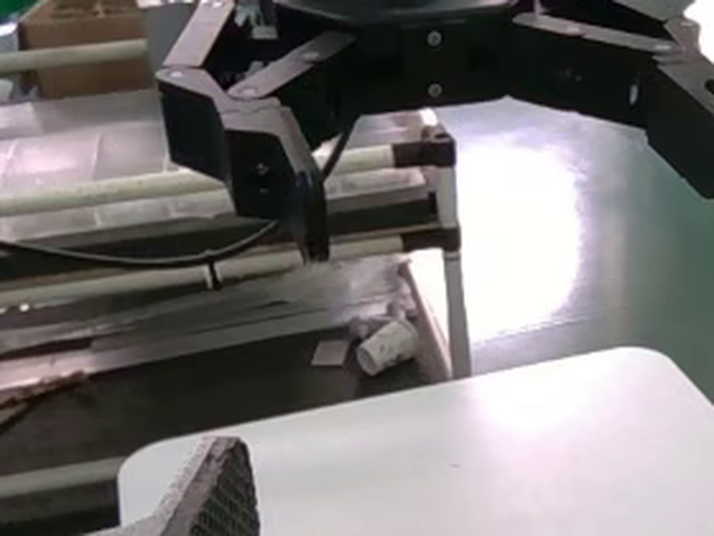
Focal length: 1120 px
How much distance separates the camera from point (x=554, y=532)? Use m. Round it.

0.87 m

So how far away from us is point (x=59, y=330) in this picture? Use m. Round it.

1.87 m

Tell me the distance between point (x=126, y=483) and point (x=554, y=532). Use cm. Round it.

39 cm

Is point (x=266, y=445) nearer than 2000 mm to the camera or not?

yep

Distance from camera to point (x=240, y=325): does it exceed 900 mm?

yep

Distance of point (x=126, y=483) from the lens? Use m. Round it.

1.02 m

